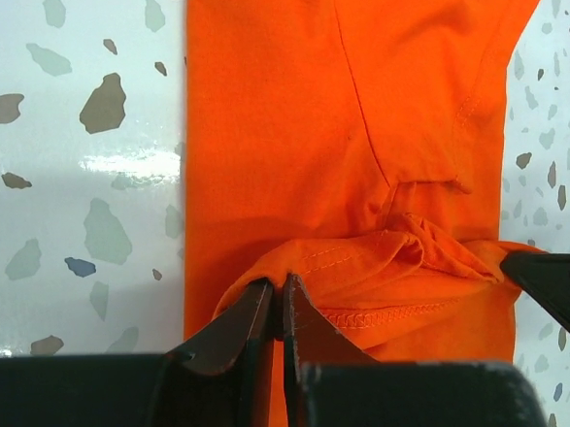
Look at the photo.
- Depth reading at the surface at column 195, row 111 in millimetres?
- 164 millimetres
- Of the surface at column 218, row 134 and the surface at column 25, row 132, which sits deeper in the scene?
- the surface at column 218, row 134
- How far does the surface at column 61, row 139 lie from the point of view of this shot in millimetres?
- 144 millimetres
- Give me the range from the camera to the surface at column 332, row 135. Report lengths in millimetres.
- 191 millimetres
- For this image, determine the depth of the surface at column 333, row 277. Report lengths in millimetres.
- 162 millimetres
